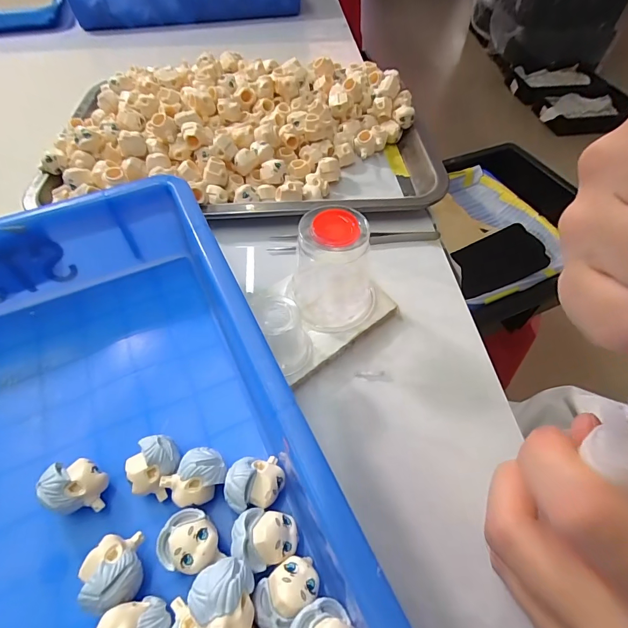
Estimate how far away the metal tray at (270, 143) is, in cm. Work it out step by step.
Opposite edges: (40, 161), (437, 161)
Actual size ≈ 36.8 cm
Size in pixels = 437 - 40 = 397 px
Focal length ≈ 380 px
Distance = focal length × actual size / size in pixels = 380 × 36.8 / 397 = 35.2 cm
